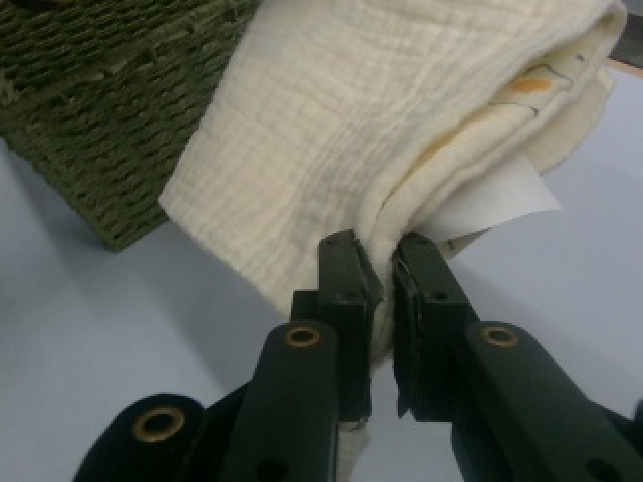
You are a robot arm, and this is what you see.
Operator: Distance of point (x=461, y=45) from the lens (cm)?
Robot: Point (x=461, y=45) sits about 14.6 cm away.
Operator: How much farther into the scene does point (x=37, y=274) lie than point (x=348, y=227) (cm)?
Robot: My estimate is 17.8 cm.
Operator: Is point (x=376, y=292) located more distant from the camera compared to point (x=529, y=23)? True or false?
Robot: False.
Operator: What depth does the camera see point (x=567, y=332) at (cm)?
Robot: Looks like 23.0 cm.
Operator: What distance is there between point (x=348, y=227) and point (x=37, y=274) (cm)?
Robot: ~27.3 cm
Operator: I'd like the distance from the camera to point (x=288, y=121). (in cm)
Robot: Close to 17.6 cm.
